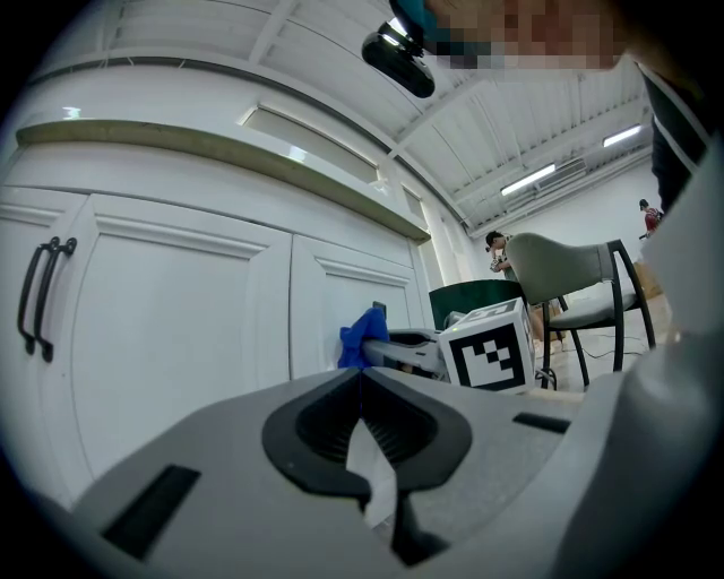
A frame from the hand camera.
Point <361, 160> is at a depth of 182 centimeters.
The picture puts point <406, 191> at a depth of 239 centimeters.
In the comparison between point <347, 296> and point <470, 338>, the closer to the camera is point <470, 338>.
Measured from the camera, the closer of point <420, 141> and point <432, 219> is point <420, 141>.
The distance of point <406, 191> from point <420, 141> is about 76 centimeters.
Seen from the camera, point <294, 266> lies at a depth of 21 centimeters.
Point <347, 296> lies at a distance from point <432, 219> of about 286 centimeters.
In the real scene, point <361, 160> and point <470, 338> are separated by 236 centimeters, point to point.
